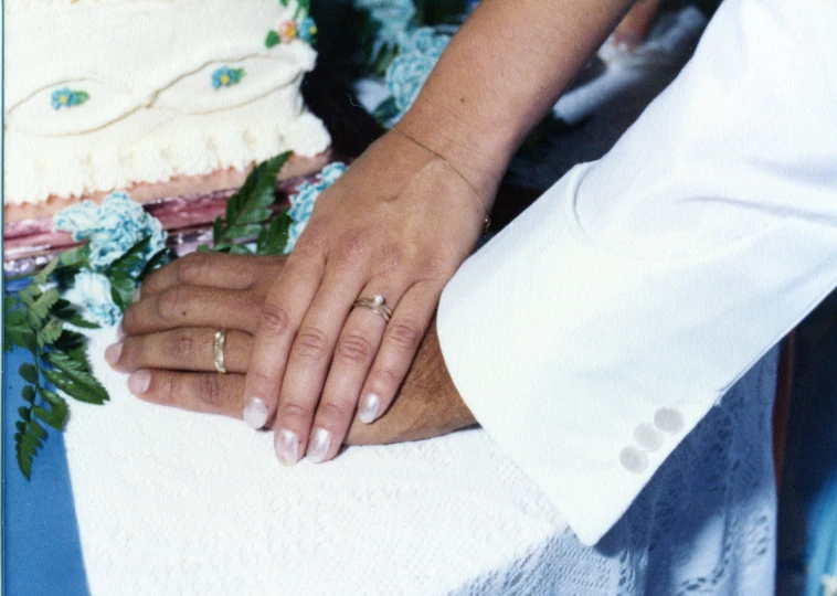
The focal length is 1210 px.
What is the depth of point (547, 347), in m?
0.46
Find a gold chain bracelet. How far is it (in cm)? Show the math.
Location: (455, 171)
Edges: (394, 126), (490, 224)
Size in the image = √((490 − 394)² + (224 − 126)²) = 137 px
Real size ≈ 6.4 cm
Depth = focal length × real size / size in the image = 1210 × 6.4 / 137 = 56.5 cm
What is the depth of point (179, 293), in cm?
55.5
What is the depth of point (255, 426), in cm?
52.0
